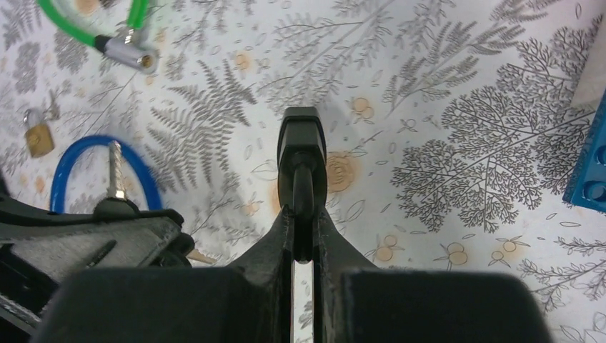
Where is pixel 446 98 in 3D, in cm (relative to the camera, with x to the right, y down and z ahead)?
(8.9, -4.8, 19.5)

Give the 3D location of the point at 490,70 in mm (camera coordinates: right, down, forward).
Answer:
(111, -63, 184)

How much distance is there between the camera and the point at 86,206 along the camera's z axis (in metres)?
0.355

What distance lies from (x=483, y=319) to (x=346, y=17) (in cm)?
22.3

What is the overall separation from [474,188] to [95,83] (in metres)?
0.375

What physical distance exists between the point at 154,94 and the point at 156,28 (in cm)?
6.1

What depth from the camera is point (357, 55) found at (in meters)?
0.215

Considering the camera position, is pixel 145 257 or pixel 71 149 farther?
pixel 71 149

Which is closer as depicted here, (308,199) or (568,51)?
(308,199)

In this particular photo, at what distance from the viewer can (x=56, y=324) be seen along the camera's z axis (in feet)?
0.104

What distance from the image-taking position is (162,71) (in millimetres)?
289

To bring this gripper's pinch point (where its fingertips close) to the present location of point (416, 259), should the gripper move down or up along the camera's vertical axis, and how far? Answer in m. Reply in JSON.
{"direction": "down", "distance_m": 0.039}

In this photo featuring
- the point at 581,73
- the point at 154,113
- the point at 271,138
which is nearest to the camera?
the point at 581,73

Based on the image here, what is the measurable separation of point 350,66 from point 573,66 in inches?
4.99

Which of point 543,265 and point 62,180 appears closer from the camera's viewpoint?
point 543,265

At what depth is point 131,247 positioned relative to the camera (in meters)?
0.180

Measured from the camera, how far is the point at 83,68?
33.4 centimetres

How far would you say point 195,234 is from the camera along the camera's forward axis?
0.953 ft

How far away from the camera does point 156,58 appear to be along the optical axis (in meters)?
0.289

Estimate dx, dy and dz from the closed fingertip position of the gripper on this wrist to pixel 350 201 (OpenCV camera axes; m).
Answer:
(0.033, 0.001, 0.077)

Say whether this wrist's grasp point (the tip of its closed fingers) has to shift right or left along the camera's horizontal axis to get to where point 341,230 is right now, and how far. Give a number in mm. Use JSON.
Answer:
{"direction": "right", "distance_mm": 28}

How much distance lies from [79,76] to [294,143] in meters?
0.323

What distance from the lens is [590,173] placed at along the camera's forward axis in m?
0.132

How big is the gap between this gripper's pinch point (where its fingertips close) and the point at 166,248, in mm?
96

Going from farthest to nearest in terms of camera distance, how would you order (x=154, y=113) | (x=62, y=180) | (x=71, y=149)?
1. (x=62, y=180)
2. (x=71, y=149)
3. (x=154, y=113)

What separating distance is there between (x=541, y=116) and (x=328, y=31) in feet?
0.477

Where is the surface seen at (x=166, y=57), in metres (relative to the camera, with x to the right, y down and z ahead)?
(-0.130, -0.109, 0.285)
